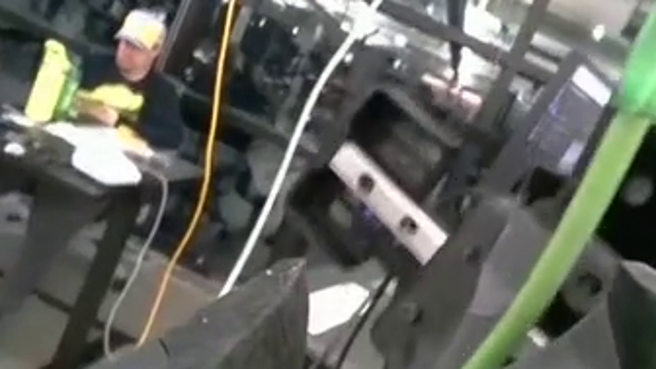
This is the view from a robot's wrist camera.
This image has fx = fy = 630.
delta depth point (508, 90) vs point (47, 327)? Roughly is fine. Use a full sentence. The distance from the camera to point (508, 90) minus the distance to point (47, 327) comes out to 0.7 m.
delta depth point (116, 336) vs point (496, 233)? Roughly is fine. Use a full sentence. The distance from the camera to point (116, 336) minus the distance to point (496, 233) comes out to 2.3 m.
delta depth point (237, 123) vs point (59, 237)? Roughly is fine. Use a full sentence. The distance from the camera to point (237, 123) minus the distance to point (59, 237) comes out to 1.1 m.
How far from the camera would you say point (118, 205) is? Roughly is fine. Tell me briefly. Judging by eye, point (118, 205) is 2.0 m from the camera.
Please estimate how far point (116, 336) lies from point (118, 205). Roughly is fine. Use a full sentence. Measured in 3D, the distance from point (116, 336) to point (118, 205) is 0.7 m.
